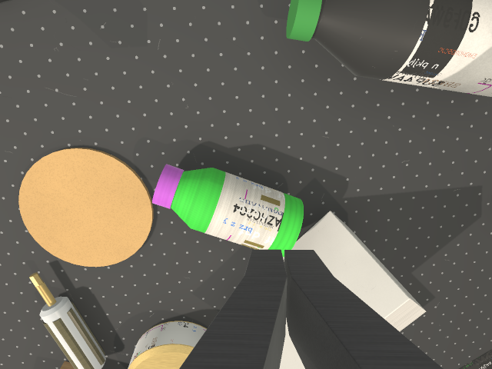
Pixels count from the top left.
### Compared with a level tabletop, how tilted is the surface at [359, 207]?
Approximately 0 deg.

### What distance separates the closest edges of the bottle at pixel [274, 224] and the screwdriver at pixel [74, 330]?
Approximately 12.3cm.

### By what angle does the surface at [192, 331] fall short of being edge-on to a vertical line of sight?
Approximately 0 deg.

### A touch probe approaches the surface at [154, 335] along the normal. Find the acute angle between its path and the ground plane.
Approximately 0 deg.

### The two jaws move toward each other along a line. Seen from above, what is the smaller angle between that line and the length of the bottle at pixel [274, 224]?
Approximately 22 deg.

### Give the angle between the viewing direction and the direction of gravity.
Approximately 19 deg.

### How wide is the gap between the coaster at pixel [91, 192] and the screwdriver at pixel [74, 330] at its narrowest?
Approximately 1.8cm.

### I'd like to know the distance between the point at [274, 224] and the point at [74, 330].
Approximately 20.1cm.

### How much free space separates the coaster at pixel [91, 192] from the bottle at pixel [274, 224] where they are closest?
Approximately 1.5cm.

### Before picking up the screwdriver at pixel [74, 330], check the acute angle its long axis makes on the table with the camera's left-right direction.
Approximately 72 deg.

